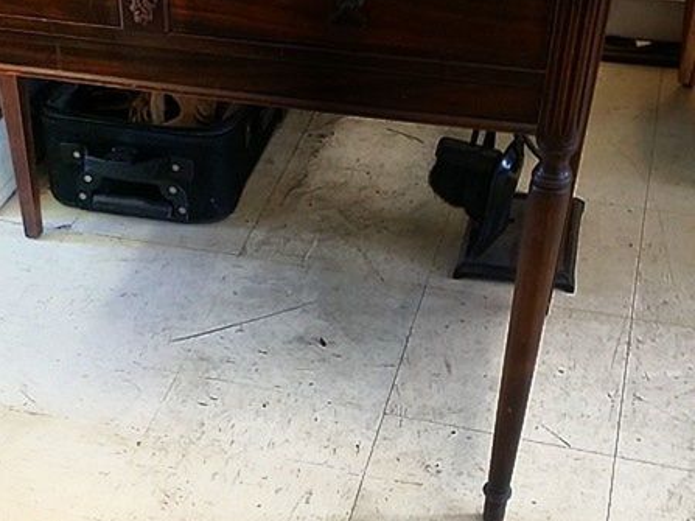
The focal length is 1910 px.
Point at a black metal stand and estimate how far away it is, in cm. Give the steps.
Position in the image: (510, 246)
Endpoints: (457, 262), (577, 238)
Span in pixels = sqrt((577 - 457)^2 + (262 - 238)^2) = 122 px
Actual span ≈ 17.5 cm
Distance from the camera = focal length * actual span / span in pixels = 1910 * 17.5 / 122 = 274.0 cm
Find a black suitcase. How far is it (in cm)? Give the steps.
Position in the image: (148, 160)
Endpoints: (45, 148), (251, 167)
Span in pixels = sqrt((251 - 45)^2 + (167 - 148)^2) = 207 px
Actual span ≈ 30.9 cm
Distance from the camera = focal length * actual span / span in pixels = 1910 * 30.9 / 207 = 285.1 cm
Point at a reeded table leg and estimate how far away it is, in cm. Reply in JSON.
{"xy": [527, 321], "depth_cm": 214.1}
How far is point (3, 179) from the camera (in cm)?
297.6
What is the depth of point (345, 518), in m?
2.356
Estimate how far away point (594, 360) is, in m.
2.577
